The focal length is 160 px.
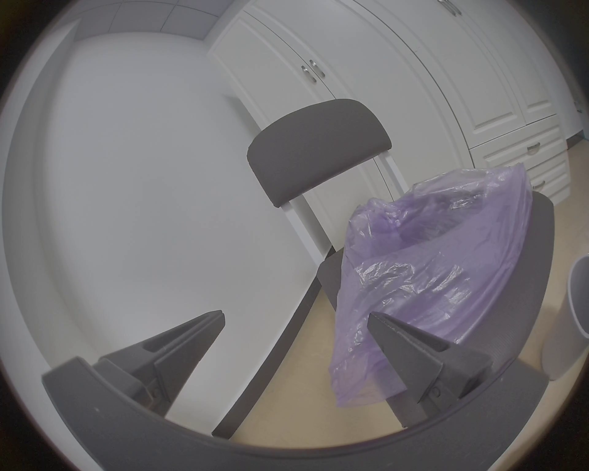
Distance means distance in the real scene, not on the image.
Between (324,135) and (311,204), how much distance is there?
0.494 meters

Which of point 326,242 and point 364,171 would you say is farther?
point 326,242

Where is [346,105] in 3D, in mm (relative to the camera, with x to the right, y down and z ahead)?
(143, -364, 353)

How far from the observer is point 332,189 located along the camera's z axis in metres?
0.748

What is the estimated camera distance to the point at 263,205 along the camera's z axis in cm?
90.4

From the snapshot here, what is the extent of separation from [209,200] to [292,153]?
0.498 metres

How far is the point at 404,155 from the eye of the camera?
0.524 m

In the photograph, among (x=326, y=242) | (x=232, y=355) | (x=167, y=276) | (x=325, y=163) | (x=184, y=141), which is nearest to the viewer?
(x=325, y=163)

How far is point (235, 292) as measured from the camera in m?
0.625

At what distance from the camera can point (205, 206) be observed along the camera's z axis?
64.0 cm

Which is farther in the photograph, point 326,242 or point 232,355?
point 326,242

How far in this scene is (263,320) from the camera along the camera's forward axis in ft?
2.199

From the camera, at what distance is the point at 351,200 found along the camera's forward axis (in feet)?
2.390

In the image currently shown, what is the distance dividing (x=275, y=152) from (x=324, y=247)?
0.834 meters

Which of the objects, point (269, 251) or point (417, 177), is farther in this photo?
point (269, 251)

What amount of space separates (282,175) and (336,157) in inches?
5.55

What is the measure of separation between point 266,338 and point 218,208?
0.636 metres

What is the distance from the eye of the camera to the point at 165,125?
527mm

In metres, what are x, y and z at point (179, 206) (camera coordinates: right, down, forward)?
(-0.467, -0.118, 0.549)

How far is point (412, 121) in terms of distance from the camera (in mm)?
441

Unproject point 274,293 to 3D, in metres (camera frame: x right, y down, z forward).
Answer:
(-0.101, 0.287, 0.768)

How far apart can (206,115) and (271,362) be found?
55.67 inches

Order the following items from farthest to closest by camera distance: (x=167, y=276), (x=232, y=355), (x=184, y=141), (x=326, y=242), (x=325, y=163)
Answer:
(x=326, y=242) → (x=184, y=141) → (x=232, y=355) → (x=167, y=276) → (x=325, y=163)
